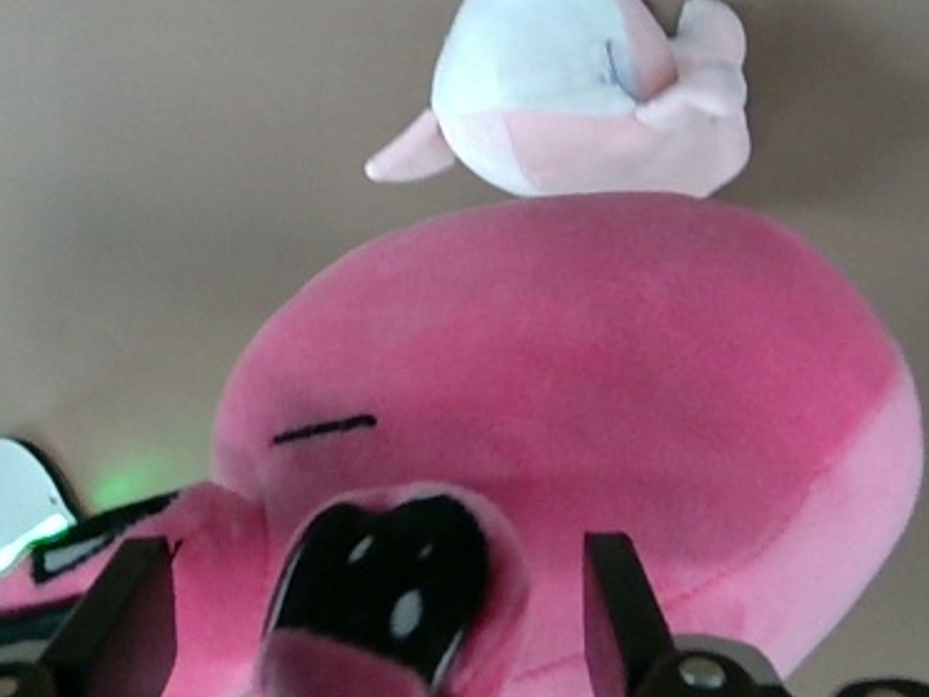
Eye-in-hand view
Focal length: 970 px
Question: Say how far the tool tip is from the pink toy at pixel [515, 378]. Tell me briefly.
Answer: I'd put it at 73 millimeters.

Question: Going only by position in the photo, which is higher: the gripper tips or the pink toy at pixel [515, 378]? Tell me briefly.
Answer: In the photo, the pink toy at pixel [515, 378] appears higher than the gripper tips.

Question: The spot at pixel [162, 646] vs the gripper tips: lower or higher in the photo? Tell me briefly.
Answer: The spot at pixel [162, 646] is lower in the photo.

